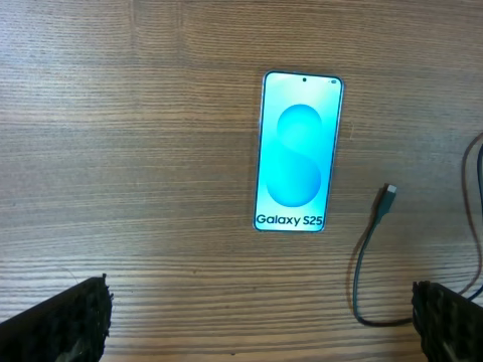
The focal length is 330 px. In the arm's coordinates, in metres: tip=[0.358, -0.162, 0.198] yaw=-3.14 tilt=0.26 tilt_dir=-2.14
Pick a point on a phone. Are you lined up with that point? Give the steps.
Phone: at (302, 96)
Where the gripper would land: (234, 163)
Offset right in the image ≈ 0.058 m
Offset up in the image ≈ 0.061 m
Image right, in the arm's axes = (cos(yaw), sin(yaw)) = (cos(-3.14), sin(-3.14)) = (-1.000, -0.002)
Image up, in the arm's axes = (-sin(yaw), cos(yaw)) = (0.002, -1.000)
Move = offset right × image right + offset up × image up = 0.058 × (-1.000, -0.002) + 0.061 × (0.002, -1.000) = (-0.058, -0.061) m
Goal = tip + move = (0.358, -0.162) + (-0.058, -0.061) = (0.300, -0.223) m
Length of the move = √((-0.058)² + (-0.061)²) = 0.084 m
Lined up (within 0.02 m)? 0.084 ≥ 0.02, so no
